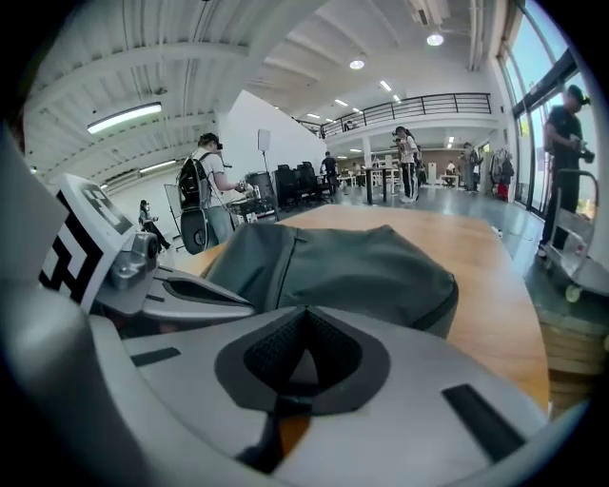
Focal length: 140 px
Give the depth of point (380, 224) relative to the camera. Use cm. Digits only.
58.2
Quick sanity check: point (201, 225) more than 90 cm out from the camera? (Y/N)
Y
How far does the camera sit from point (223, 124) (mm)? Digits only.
2290
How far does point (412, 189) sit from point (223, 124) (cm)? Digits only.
438.3
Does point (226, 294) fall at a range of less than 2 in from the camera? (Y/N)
N
